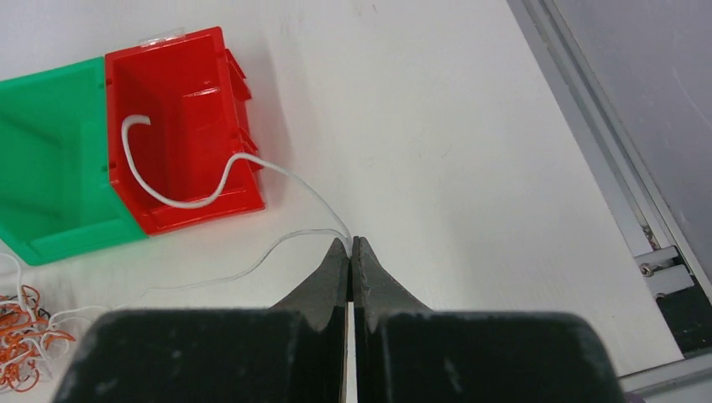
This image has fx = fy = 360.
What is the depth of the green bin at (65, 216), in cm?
36.2
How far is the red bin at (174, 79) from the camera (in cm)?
35.4
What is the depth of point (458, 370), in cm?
3.1
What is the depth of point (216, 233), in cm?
37.9
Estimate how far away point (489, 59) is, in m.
0.408
